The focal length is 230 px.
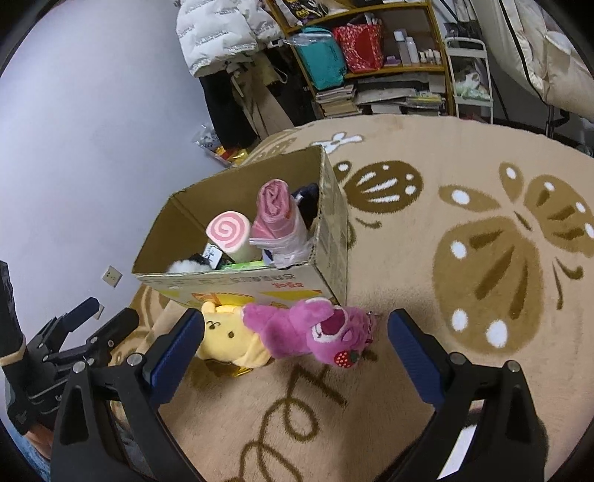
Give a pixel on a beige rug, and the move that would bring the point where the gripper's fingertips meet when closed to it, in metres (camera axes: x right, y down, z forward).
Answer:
(445, 260), offset (0.158, -0.022, 0.078)

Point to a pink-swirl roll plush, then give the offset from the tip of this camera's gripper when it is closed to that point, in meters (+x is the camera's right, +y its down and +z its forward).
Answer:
(227, 231), offset (-0.090, -0.055, 0.159)

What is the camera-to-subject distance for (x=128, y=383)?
0.05 m

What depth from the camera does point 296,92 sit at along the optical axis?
104.0 centimetres

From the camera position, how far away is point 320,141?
0.45 metres

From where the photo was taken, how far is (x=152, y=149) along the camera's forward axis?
3.061 feet

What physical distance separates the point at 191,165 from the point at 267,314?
1215mm

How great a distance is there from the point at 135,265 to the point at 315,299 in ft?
0.77

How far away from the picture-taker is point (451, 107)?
0.73 meters

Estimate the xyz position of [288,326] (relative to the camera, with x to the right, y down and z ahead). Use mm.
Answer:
(-6, 66, 182)

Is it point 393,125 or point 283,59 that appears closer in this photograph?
point 393,125

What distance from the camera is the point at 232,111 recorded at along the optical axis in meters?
0.95

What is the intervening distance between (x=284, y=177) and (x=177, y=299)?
8.46 inches

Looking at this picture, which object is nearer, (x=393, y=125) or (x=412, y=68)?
(x=393, y=125)

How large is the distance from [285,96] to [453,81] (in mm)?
841

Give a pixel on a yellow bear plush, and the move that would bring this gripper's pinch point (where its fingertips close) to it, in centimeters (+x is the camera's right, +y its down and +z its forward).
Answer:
(226, 339), offset (-7.1, 5.7, 8.0)

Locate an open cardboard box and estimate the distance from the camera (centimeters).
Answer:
[238,283], 18.6 centimeters

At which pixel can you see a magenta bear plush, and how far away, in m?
(312,328), 0.174 m

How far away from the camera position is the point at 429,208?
0.25 m

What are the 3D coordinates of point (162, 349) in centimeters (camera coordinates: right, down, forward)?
(-5.3, 4.1, 7.3)

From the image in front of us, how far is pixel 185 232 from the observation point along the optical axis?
336mm

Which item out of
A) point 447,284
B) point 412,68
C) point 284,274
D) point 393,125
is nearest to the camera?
point 284,274
